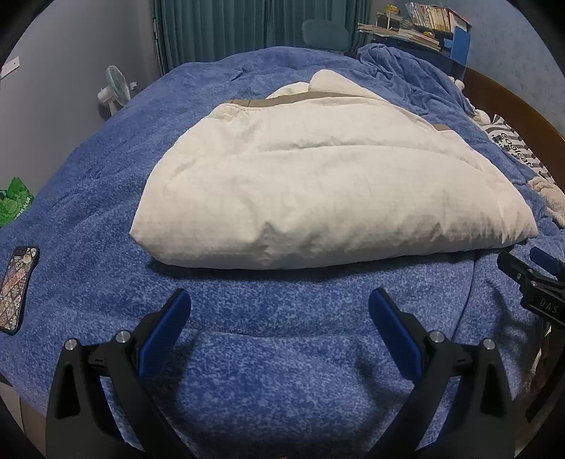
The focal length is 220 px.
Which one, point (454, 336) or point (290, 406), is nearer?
point (290, 406)

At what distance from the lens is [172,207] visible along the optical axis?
0.476 ft

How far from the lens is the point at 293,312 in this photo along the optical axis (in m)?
0.15

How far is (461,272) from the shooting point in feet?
0.53

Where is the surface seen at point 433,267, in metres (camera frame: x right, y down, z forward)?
(0.143, 0.034, 0.166)

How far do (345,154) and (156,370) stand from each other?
196 millimetres

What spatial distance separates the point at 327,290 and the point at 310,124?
0.566 feet

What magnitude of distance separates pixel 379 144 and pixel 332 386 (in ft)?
0.71

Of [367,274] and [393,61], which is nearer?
[367,274]

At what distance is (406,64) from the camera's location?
62.8 cm

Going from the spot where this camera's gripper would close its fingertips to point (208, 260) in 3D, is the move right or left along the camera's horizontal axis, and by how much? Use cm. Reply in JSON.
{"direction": "left", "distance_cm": 5.3}

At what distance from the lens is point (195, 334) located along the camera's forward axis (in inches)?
4.94

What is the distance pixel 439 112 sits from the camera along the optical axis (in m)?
0.52

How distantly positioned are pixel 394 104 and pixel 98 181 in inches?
29.75

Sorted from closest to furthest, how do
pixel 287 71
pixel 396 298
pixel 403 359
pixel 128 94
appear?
pixel 403 359
pixel 396 298
pixel 287 71
pixel 128 94

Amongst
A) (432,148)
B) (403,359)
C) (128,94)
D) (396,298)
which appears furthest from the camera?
(128,94)

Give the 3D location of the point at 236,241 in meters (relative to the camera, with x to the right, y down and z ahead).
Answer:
(-0.030, 0.007, 0.144)

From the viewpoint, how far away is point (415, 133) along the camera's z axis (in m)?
0.22

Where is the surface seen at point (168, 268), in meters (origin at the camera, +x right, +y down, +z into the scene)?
(-0.098, 0.032, 0.171)

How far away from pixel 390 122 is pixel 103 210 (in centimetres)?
39.2

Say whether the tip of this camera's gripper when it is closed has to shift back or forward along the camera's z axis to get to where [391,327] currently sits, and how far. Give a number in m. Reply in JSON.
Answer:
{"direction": "back", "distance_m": 0.049}

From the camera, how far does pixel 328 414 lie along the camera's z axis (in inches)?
3.27

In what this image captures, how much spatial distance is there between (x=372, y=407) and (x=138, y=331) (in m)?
0.13

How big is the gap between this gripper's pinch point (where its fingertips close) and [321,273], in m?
0.05

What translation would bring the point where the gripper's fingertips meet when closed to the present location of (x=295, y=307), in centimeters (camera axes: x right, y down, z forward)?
(1.1, 1.9, 1.8)

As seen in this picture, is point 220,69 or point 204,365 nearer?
point 204,365

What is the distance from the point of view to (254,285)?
0.522ft
